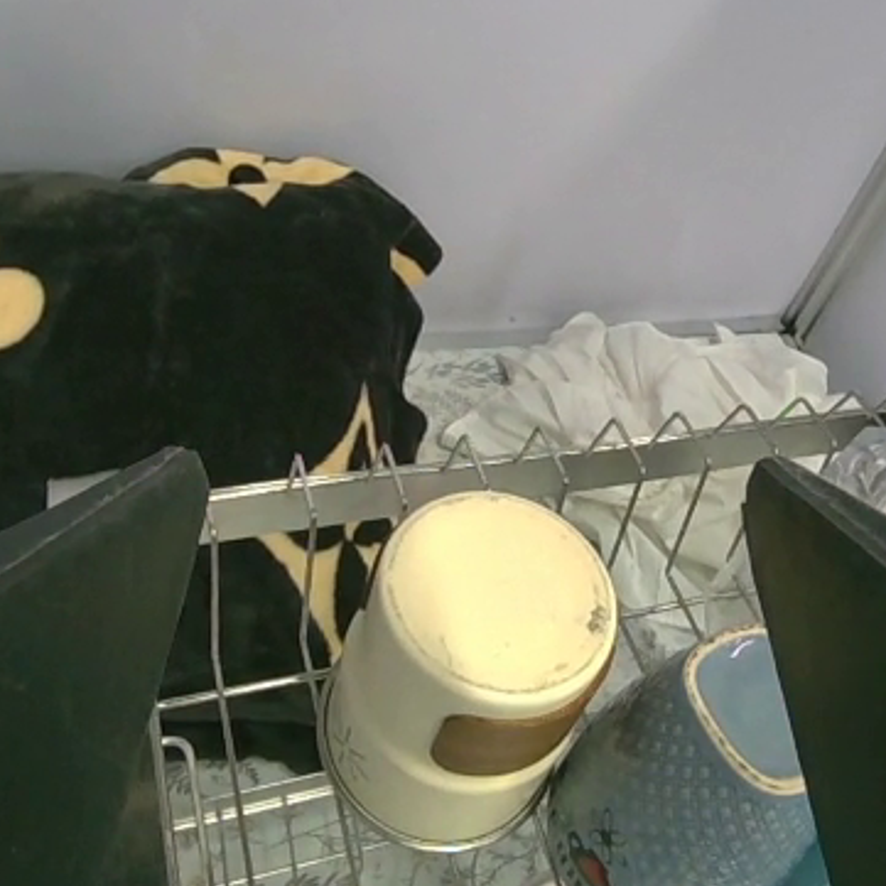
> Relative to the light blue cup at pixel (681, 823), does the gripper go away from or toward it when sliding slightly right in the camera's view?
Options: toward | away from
toward
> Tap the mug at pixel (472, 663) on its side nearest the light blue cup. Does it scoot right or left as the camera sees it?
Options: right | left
left
